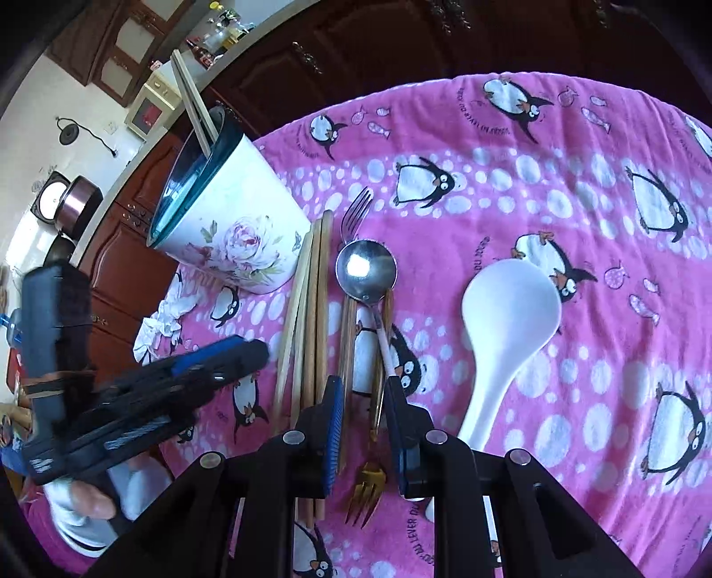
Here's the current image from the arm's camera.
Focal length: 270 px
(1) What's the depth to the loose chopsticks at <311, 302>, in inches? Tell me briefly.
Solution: 7.8 in.
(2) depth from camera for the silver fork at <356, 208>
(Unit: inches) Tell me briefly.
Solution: 8.7 in.
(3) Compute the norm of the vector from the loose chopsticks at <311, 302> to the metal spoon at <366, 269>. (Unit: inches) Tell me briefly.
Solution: approx 2.0 in
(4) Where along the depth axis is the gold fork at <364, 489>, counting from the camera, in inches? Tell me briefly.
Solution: Estimated at 5.1 in.
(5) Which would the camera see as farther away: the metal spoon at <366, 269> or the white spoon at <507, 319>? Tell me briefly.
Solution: That's the metal spoon.
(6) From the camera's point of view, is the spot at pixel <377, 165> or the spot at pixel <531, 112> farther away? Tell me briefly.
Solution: Farther: the spot at pixel <377, 165>
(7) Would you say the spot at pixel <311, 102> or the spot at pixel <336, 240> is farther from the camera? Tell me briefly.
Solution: I think the spot at pixel <311, 102>.
